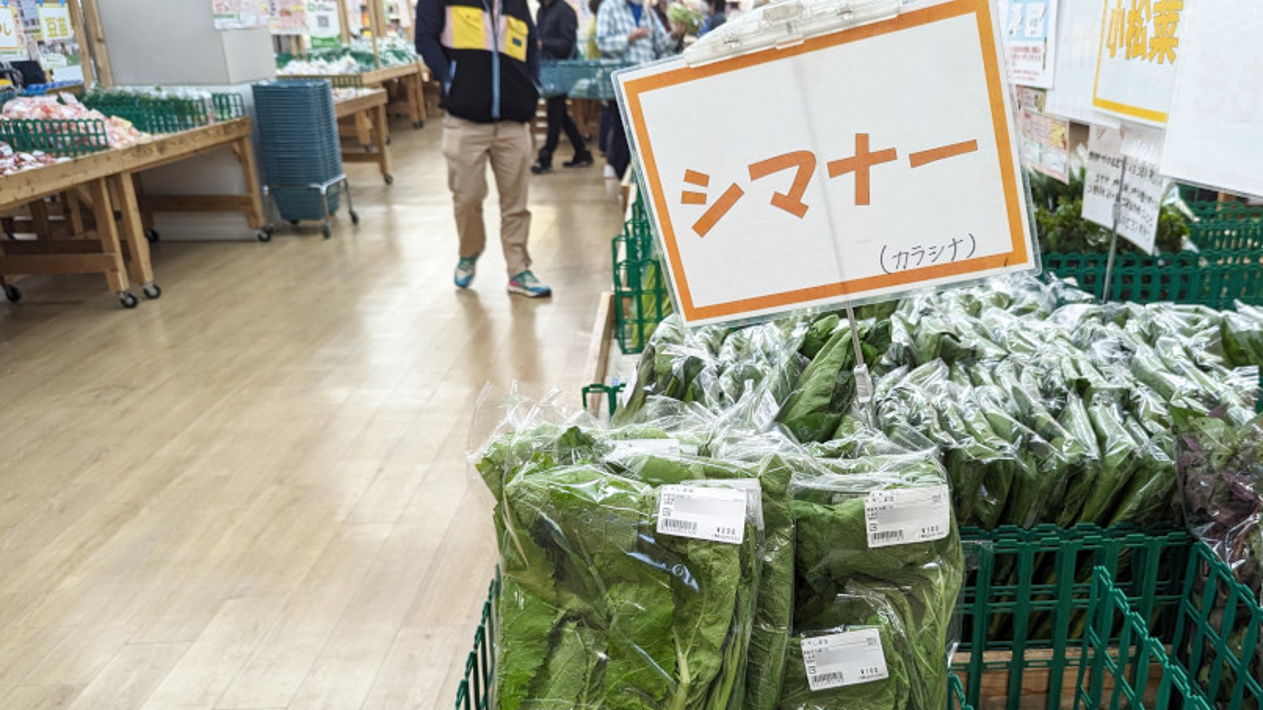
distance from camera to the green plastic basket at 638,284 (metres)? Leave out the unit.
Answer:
3.06
